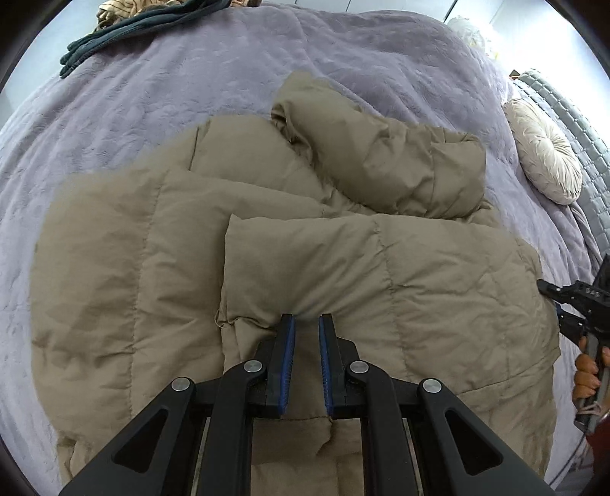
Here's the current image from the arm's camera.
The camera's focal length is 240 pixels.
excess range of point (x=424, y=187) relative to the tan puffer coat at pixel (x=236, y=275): 7.3 cm.
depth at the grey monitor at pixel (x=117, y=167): Not found.
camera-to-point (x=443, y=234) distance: 15.7 cm.
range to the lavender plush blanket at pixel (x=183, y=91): 20.7 cm.
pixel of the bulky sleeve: (x=385, y=163)
